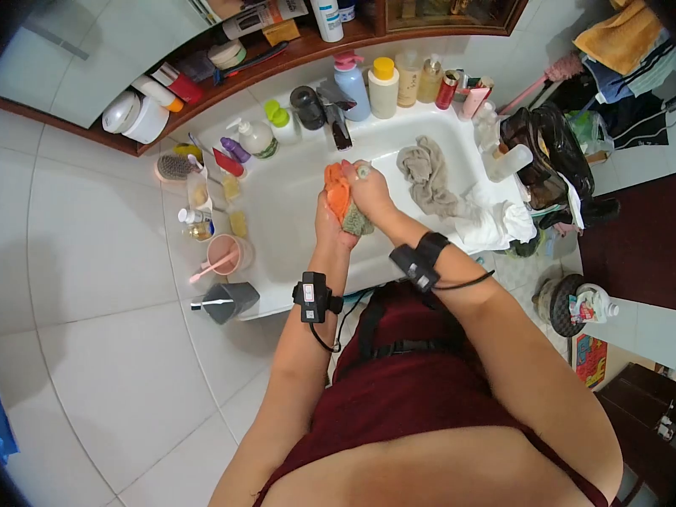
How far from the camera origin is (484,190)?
56.6 centimetres

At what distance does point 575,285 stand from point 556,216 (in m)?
0.353

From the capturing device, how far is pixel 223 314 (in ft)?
1.796

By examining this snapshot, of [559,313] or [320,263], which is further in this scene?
[559,313]

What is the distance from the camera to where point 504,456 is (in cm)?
11.9

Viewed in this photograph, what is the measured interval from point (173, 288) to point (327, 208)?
0.352 metres

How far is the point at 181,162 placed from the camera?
19.58 inches

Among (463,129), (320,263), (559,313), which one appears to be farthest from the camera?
(559,313)

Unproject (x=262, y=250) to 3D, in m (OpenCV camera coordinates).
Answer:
(-0.200, -0.009, 0.666)

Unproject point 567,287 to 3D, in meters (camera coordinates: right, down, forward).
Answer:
(1.086, 0.152, 0.872)

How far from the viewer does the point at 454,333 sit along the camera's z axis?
36.1 centimetres

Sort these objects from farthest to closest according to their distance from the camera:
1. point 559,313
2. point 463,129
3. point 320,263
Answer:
point 559,313 > point 463,129 > point 320,263

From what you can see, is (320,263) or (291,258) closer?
(320,263)

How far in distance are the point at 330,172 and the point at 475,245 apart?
0.378 meters

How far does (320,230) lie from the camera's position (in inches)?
16.73

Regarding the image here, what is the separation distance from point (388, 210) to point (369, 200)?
0.034 metres

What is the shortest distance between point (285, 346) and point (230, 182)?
46.5 centimetres

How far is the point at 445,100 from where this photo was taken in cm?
54.0

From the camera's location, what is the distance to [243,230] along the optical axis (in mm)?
624

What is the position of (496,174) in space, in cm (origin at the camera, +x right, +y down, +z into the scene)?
(37.4, -18.9, 51.4)

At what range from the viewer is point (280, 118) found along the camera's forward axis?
1.747 ft

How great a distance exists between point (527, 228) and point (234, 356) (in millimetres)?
820
